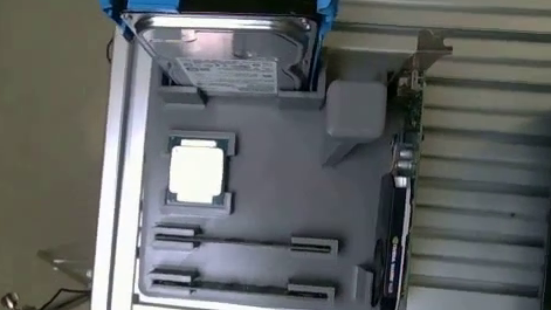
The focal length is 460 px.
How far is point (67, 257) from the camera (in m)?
1.252
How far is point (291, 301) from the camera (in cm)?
35.4
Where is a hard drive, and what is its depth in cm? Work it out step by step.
Position in the image: (220, 36)
Edges: (123, 30), (324, 36)
Size in the image = √((324 − 123)² + (36 − 30)²) = 201 px
Actual size ≈ 11.0 cm
Depth = focal length × actual size ÷ size in the image = 460 × 11.0 ÷ 201 = 25.2 cm
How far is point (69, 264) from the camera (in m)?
1.249
